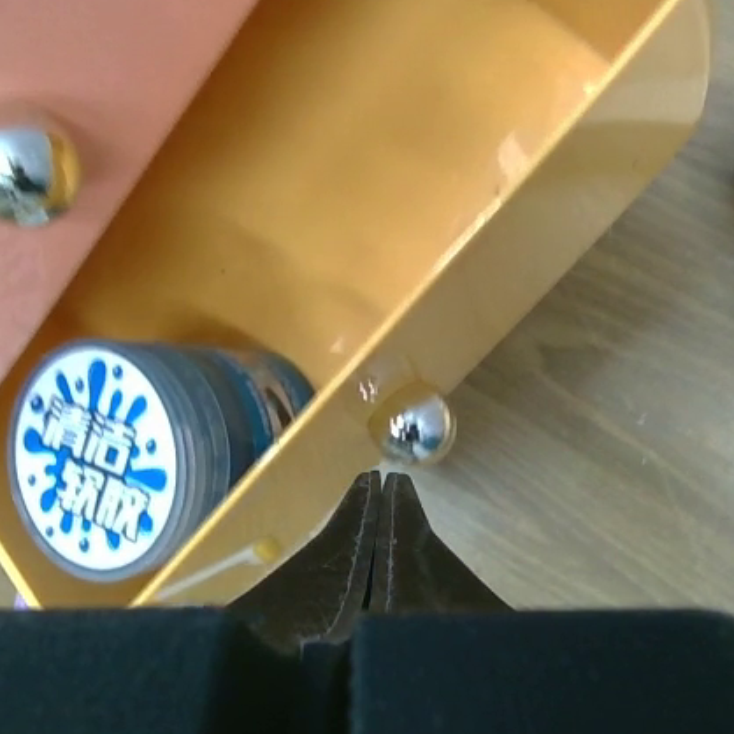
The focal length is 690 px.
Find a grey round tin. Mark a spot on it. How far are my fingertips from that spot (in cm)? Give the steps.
Where the fingertips would meet: pixel (383, 490), depth ≈ 14.9 cm
Grey round tin: pixel (106, 459), depth ≈ 18.9 cm
Ahead = object depth - fingertip depth = 18.9 - 14.9 = 4.0 cm
Right of the fingertips ≈ -7.8 cm
Down from the fingertips ≈ -0.3 cm
Straight-line distance = √(ahead² + right² + down²) = √(4.0² + (-7.8)² + (-0.3)²) = 8.8 cm
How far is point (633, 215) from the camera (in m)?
0.288
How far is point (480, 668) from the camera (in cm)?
3.2
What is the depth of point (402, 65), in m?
0.236
